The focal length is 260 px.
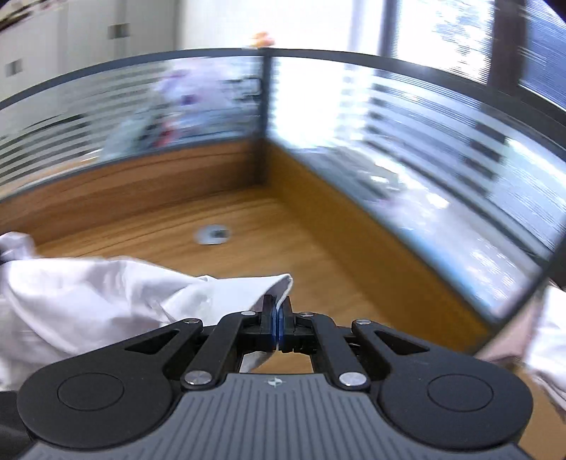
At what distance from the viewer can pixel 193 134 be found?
538 millimetres

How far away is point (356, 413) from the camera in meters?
0.044

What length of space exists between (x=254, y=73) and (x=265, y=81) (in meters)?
0.030

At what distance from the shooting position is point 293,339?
0.089 meters

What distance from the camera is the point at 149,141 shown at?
1.655 feet

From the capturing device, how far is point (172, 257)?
0.429 meters

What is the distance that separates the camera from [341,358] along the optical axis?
0.209 ft

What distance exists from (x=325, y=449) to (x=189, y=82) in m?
0.606

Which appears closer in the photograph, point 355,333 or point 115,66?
point 355,333

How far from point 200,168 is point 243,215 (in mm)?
160

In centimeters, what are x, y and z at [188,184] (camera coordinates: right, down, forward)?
(-19.8, -13.7, 57.9)

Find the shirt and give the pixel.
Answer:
[106,301]

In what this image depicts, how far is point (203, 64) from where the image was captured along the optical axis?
1.476 ft

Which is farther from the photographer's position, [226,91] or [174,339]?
[226,91]

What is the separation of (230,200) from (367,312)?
0.378 meters

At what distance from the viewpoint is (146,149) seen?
20.01 inches

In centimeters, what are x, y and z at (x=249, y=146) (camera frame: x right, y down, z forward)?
(-5.5, -22.6, 58.5)

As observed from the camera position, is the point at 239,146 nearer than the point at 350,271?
No
